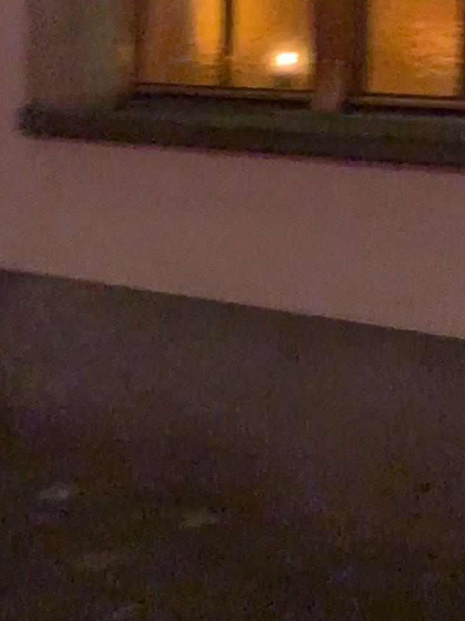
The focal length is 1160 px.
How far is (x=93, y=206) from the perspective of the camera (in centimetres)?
324

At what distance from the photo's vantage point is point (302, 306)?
2.89 metres

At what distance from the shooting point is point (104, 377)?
325cm

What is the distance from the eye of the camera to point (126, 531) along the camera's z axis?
3011mm

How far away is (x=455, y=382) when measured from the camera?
107 inches

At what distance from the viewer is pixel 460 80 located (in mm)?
2778

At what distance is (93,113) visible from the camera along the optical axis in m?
3.18

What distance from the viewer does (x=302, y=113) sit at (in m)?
2.93

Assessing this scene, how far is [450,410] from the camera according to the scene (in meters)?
2.76
